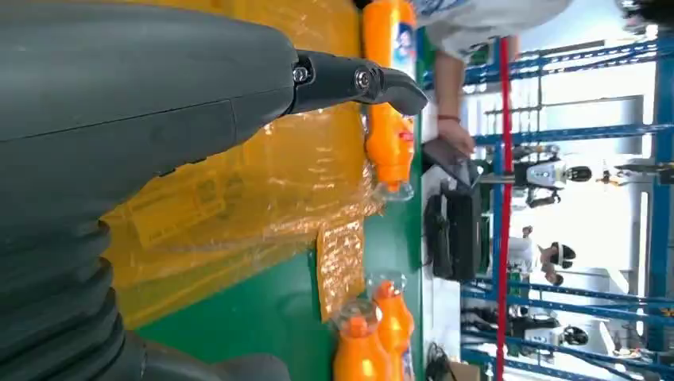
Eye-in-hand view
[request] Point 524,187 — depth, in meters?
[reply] ~3.706 m.
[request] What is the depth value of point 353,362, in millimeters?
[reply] ~411 mm.
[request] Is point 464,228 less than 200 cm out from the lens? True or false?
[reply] True.
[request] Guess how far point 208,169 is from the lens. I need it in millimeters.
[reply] ~268 mm.
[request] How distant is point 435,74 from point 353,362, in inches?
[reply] ~28.4 in.
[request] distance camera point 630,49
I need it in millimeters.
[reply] ~2135 mm.
